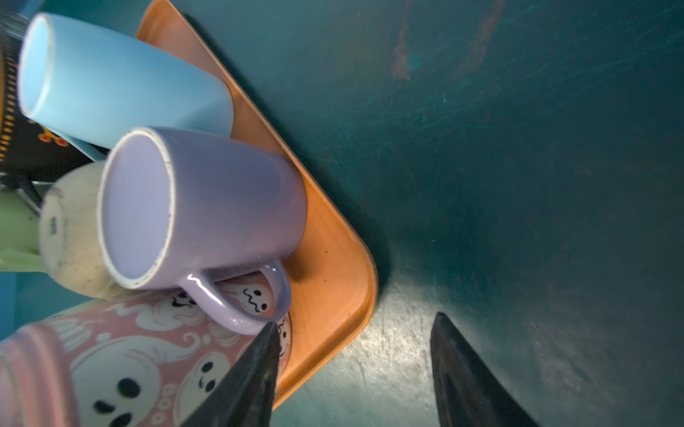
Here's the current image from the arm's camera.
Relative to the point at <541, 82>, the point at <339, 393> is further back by 1.5 in.
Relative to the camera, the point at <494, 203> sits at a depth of 5.0 in.
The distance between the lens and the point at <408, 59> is 5.9 in.
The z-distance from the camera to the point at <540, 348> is 4.5 in.
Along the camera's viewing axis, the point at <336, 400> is 6.3 in out.
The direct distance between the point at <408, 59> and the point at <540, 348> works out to 6.3 in.
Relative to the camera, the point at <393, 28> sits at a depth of 6.1 in.
